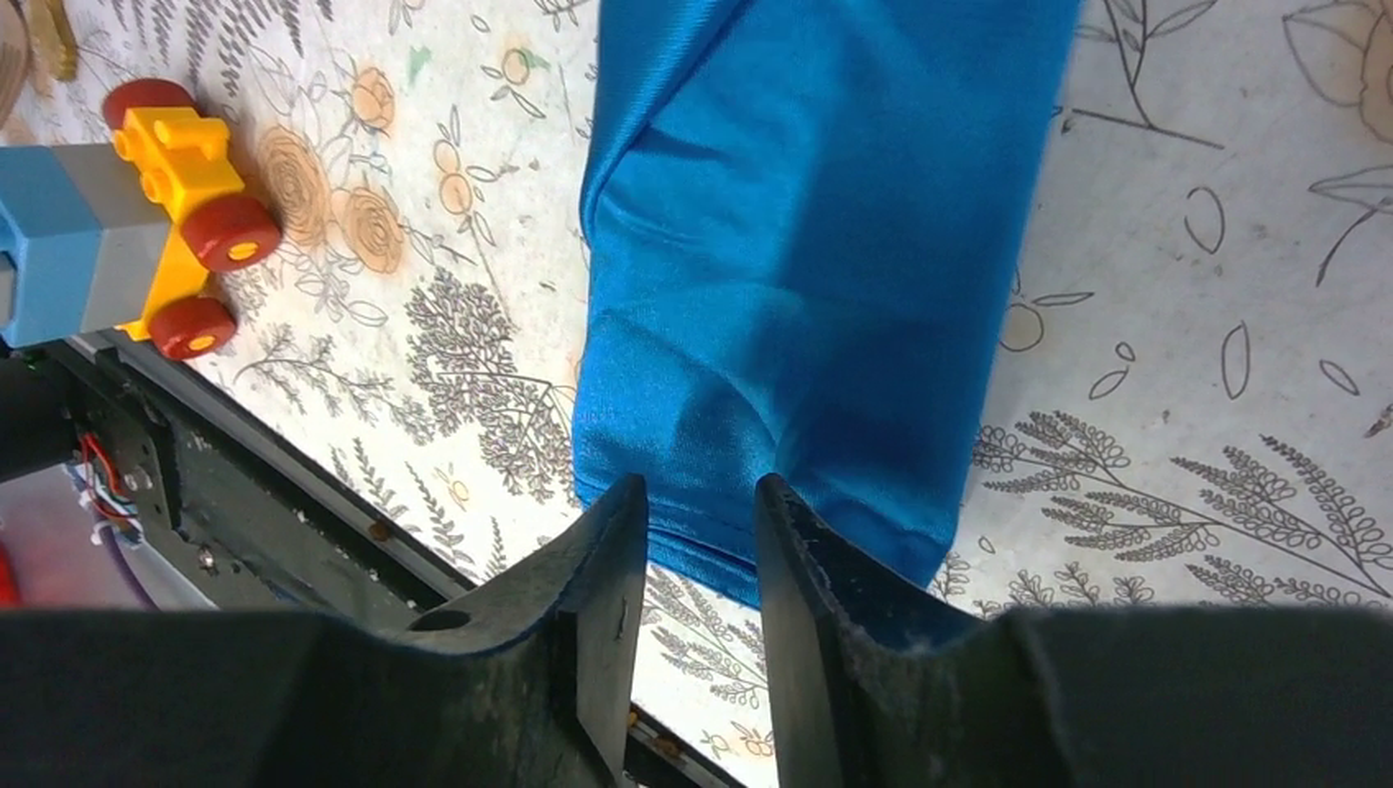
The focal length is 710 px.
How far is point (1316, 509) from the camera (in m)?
0.12
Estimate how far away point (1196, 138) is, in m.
0.11
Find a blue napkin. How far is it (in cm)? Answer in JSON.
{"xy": [820, 143], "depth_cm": 13.4}
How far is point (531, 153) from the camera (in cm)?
18.1
